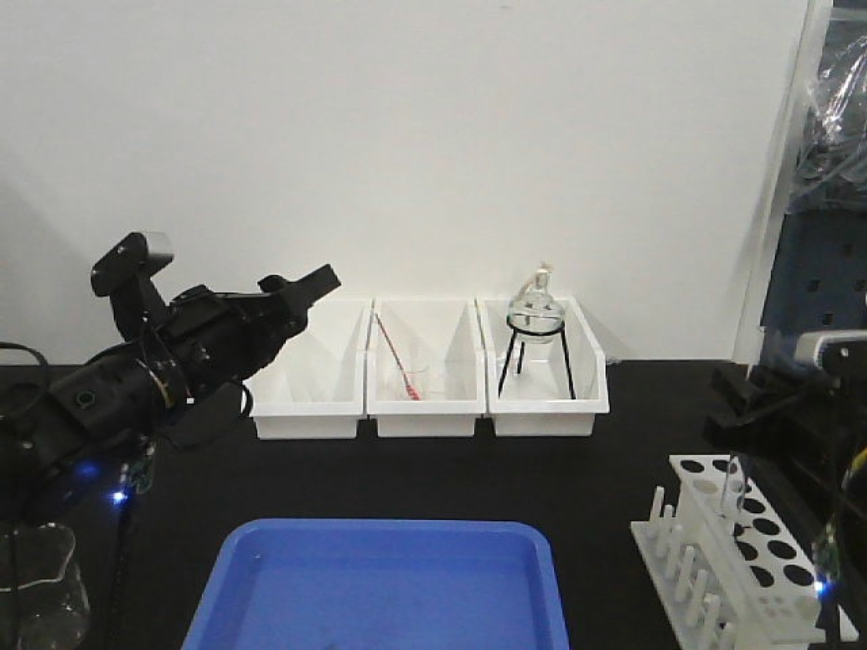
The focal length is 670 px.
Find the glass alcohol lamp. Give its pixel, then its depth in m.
(537, 317), 0.936 m
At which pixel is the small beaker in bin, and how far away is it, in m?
(419, 374), 1.020 m
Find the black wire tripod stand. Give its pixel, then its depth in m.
(560, 332), 0.997 m
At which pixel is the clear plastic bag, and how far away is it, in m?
(831, 168), 0.867 m
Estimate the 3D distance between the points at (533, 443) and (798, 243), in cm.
49.9
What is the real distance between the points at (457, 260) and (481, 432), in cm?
27.3
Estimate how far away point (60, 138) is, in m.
0.925
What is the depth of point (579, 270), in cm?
101.9
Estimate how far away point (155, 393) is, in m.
0.403
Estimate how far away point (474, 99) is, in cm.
91.9
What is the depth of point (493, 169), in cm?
95.7
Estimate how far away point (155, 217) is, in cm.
98.6
